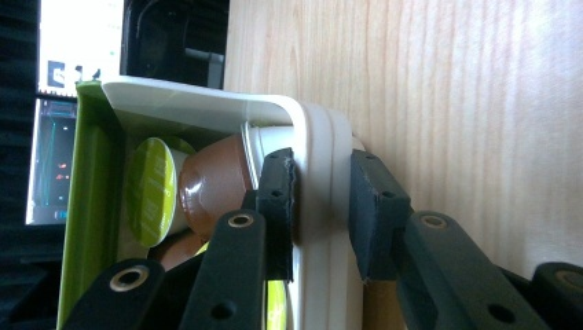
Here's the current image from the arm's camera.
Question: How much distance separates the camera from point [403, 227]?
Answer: Close to 7.6 centimeters.

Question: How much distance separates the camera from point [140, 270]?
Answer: Close to 5.9 centimeters.

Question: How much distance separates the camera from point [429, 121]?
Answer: Close to 12.5 centimeters.

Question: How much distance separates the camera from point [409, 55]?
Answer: Close to 13.7 centimeters.

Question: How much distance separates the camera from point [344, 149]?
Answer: Close to 10.5 centimeters.

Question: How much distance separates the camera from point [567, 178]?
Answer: Close to 8.3 centimeters.

